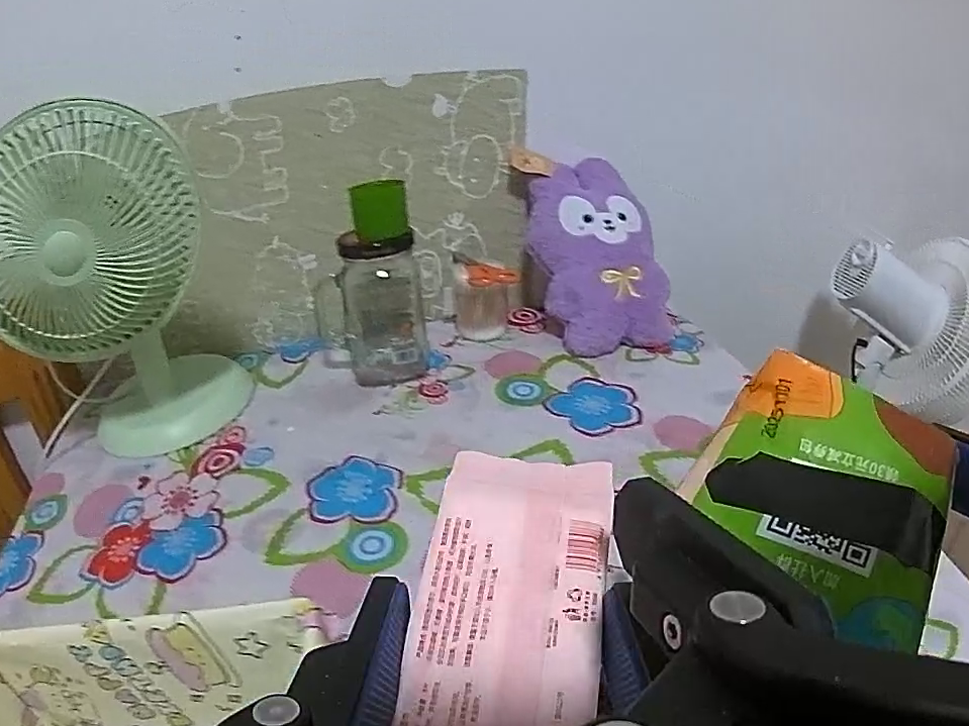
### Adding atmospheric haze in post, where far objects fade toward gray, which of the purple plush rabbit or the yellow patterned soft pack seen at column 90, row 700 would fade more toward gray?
the purple plush rabbit

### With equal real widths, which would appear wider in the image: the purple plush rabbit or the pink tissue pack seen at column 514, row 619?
the pink tissue pack

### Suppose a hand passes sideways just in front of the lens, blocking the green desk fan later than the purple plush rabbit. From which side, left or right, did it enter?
right

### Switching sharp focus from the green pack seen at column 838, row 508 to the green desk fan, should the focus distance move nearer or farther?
farther

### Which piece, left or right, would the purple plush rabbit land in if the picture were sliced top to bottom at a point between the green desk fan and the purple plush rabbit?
right

